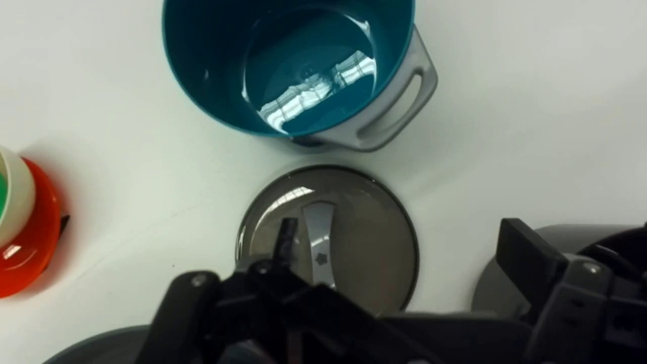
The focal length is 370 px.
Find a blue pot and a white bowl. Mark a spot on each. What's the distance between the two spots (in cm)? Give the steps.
Blue pot: at (303, 65), depth: about 24.1 cm
White bowl: at (20, 191), depth: about 22.0 cm
Offset in the image plane: about 18.5 cm
Depth offset = 24.1 - 22.0 = 2.1 cm
Total distance = sqrt(offset in the image plane^2 + depth offset^2) = sqrt(18.5^2 + 2.1^2) = 18.6 cm
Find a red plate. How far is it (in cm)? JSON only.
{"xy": [38, 258], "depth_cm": 23.7}
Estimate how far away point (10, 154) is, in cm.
22.7
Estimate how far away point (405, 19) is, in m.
0.162
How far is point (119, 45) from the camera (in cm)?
26.0
